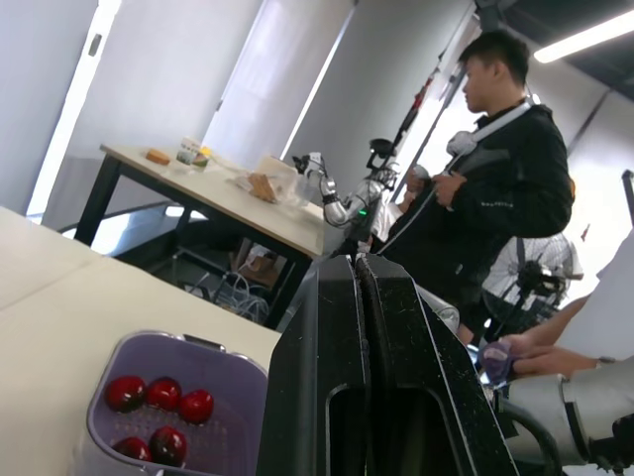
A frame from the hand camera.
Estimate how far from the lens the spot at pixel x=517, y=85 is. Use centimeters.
109.0 centimeters
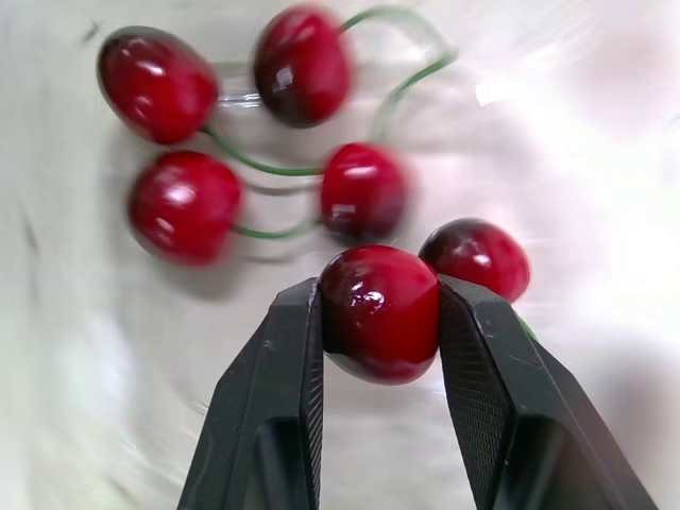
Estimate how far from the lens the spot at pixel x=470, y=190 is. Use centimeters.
14.0 centimeters
